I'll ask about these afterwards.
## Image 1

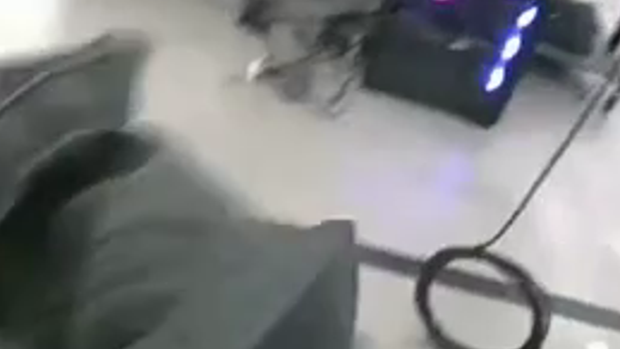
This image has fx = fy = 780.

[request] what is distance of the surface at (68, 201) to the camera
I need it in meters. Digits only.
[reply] 0.16
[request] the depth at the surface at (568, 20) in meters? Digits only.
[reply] 2.74
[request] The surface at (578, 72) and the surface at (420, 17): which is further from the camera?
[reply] surface at (578, 72)
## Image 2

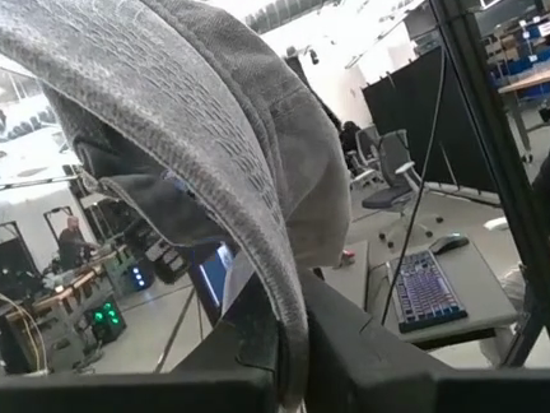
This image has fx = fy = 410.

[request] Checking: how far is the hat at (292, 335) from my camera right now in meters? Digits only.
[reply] 0.08
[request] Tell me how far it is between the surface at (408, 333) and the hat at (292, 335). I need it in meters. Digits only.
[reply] 1.06
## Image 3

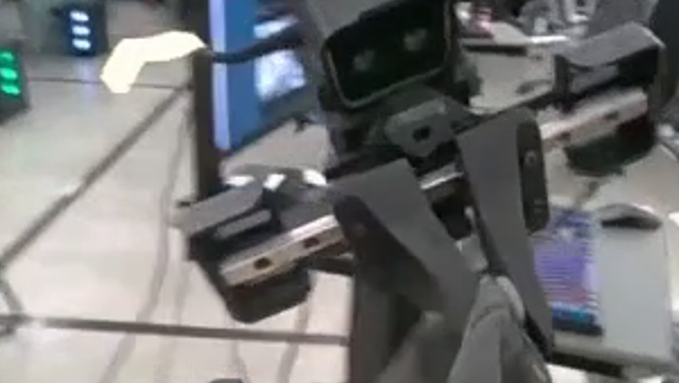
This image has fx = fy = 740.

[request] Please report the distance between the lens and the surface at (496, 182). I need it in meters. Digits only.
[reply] 0.25
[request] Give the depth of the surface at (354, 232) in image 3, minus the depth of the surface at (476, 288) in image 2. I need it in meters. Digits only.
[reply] -0.82
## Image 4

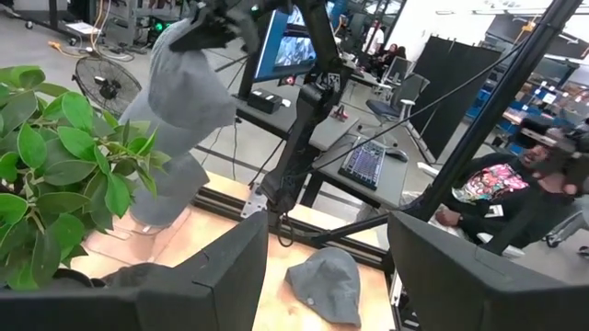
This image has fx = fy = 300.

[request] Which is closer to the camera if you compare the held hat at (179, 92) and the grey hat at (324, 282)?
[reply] held hat
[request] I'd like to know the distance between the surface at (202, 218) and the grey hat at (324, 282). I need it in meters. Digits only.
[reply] 0.36
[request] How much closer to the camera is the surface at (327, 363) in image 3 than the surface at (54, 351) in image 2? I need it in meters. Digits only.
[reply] 1.52
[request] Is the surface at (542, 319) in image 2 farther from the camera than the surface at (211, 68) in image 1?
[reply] no
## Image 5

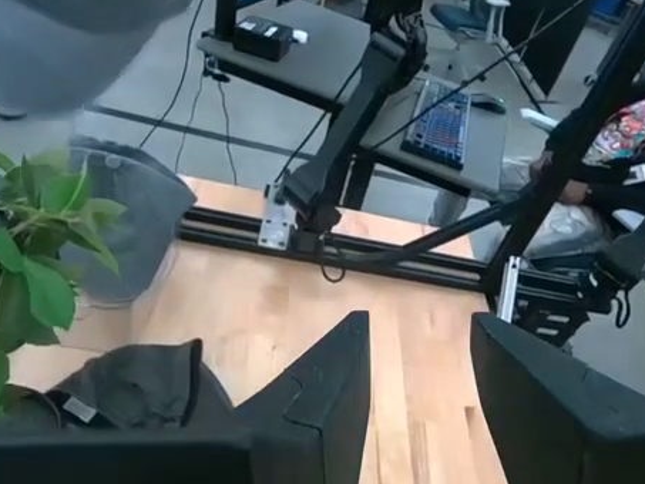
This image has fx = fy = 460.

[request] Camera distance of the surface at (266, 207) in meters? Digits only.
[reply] 0.91
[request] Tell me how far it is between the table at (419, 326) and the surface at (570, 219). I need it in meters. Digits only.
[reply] 0.96
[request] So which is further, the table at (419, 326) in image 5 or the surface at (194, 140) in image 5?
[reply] surface at (194, 140) in image 5
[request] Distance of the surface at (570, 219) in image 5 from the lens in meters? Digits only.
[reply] 1.44
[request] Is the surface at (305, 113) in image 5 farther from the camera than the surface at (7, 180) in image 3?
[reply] no
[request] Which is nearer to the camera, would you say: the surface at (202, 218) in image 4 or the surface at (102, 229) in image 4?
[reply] surface at (102, 229) in image 4
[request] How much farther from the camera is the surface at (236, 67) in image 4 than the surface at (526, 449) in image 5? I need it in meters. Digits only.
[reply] 4.79
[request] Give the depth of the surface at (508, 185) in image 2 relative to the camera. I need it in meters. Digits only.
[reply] 0.62
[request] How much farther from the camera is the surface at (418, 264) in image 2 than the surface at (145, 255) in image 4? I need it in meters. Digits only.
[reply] 0.72
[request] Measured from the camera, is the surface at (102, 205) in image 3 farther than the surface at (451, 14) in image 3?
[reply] yes
